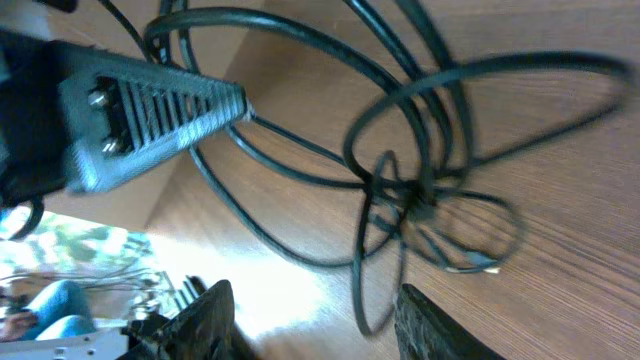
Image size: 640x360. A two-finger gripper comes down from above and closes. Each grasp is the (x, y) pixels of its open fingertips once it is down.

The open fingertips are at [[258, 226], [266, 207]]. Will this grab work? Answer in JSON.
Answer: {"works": false, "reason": "misses"}

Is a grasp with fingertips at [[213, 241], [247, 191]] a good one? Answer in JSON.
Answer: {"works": true}

